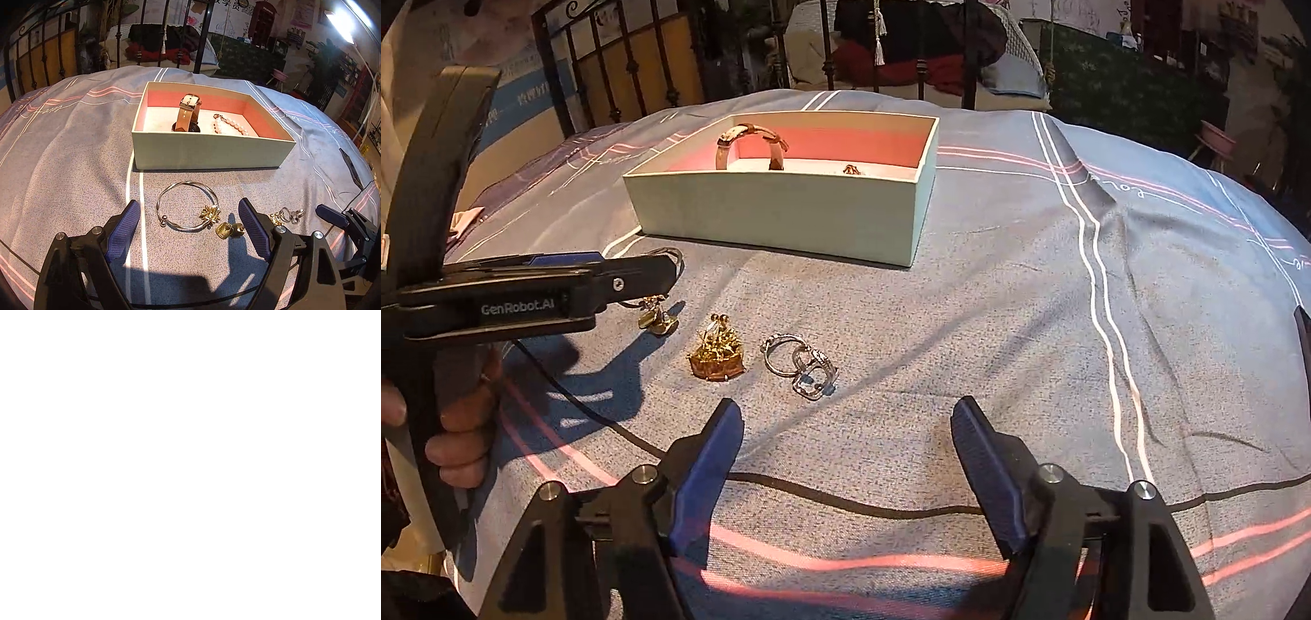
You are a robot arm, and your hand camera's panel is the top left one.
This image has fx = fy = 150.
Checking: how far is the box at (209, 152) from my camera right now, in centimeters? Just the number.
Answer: 14.5
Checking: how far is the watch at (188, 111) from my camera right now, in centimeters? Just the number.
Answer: 16.4
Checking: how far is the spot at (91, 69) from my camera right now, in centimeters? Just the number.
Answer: 128.7
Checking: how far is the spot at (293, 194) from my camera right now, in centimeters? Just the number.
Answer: 15.5
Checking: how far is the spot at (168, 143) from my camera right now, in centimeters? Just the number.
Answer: 12.9
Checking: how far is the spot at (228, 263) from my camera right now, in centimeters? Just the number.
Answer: 9.6
